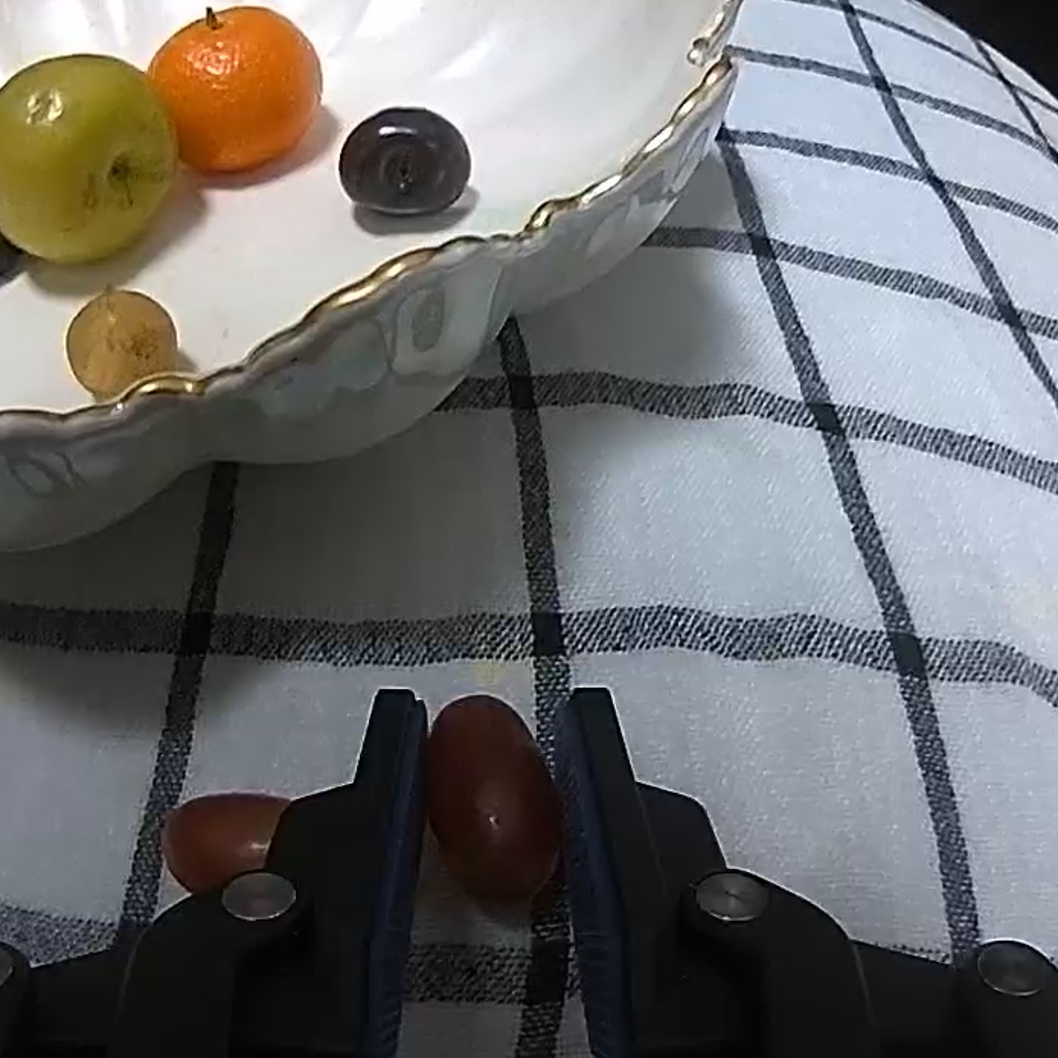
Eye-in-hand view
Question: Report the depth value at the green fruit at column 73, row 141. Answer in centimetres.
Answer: 17.5 centimetres

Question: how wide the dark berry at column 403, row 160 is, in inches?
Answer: 1.1 inches

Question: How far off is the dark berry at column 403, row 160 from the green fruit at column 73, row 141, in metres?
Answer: 0.071 metres

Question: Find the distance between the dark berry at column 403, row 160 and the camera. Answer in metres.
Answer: 0.195 metres

